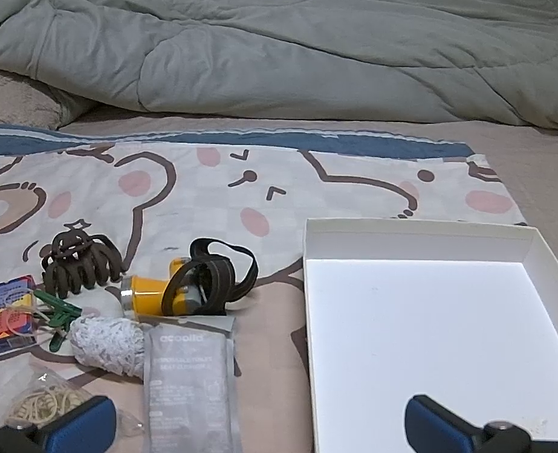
Prompt: Which is more close to camera, the grey pouch at <191, 401> or the yellow headlamp at <164, 292>?
[A] the yellow headlamp
[B] the grey pouch
Response: B

Prompt: The colourful card box at <7, 316> is less than 0.2 m from camera, true?
[A] Yes
[B] No
Response: B

Prompt: What distance is there between the yellow headlamp at <164, 292> and the colourful card box at <7, 316>?
[A] 0.166 m
[B] 0.099 m
[C] 0.277 m
Response: A

Prompt: Distance from the grey pouch at <191, 401> to the surface at <104, 117>?
[A] 1.089 m
[B] 0.635 m
Response: B

Prompt: Range to the surface at <287, 403>?
[A] 0.090 m
[B] 0.047 m
[C] 0.172 m
[D] 0.330 m
Response: D

